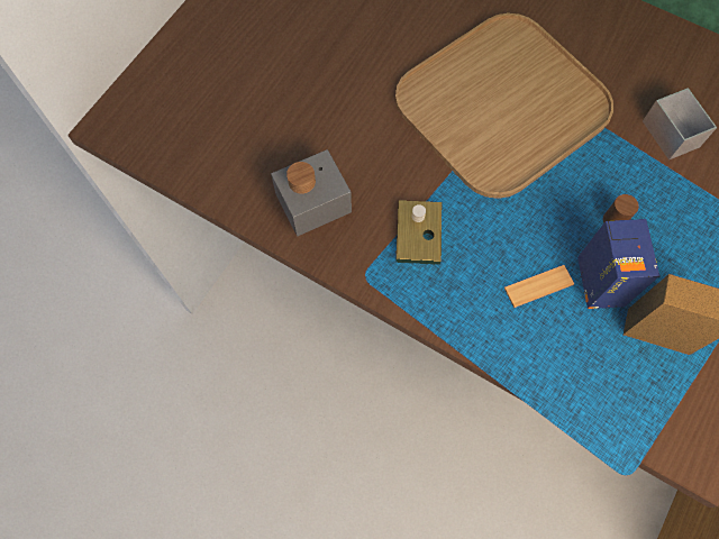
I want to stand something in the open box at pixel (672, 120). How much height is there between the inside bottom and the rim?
2.1 inches
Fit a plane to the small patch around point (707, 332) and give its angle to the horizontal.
90°
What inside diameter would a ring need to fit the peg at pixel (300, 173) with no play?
1.5 inches
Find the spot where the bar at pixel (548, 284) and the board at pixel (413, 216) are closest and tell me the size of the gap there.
3.8 inches
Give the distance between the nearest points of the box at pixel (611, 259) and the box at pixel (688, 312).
0.2 inches
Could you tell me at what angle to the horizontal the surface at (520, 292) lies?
0°
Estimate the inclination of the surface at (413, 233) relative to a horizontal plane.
0°
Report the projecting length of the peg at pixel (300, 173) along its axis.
0.9 inches
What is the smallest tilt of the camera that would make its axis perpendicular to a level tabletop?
21°
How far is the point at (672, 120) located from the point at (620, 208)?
8.8 inches
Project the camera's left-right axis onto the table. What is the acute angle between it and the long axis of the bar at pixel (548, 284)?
21°
